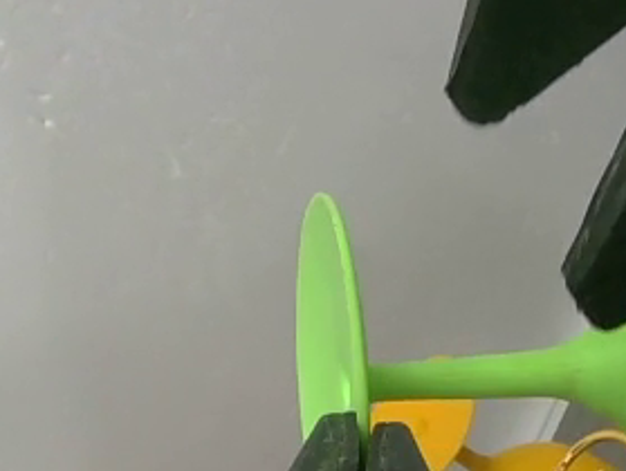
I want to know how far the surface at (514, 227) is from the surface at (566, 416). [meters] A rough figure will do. 0.16 meters
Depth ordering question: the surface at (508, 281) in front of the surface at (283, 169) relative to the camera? No
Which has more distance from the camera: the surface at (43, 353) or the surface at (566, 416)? The surface at (566, 416)
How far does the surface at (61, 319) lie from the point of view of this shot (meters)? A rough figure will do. 0.53 meters
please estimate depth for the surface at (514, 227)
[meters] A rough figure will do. 0.72 meters
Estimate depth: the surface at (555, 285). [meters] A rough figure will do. 0.74 meters
